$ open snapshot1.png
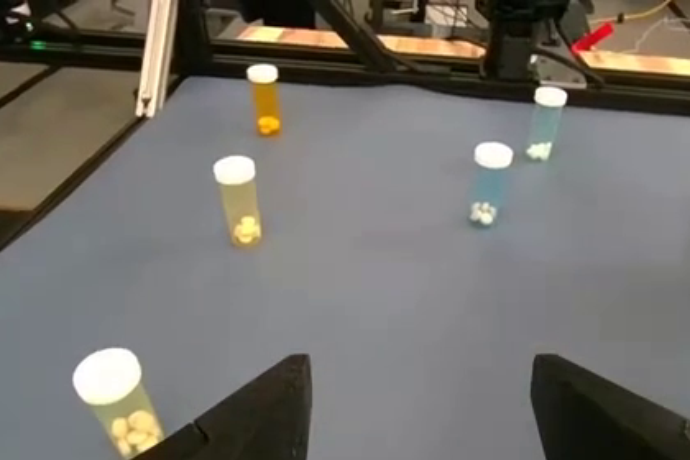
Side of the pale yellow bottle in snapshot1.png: left.
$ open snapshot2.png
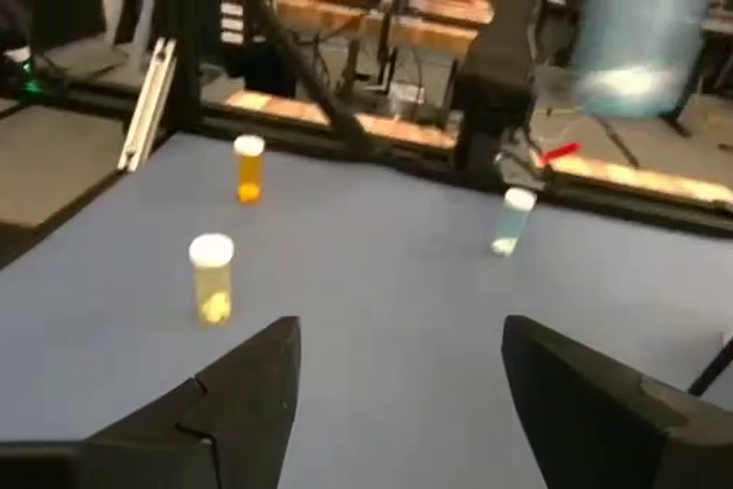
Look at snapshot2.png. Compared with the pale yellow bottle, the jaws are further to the right in the image.
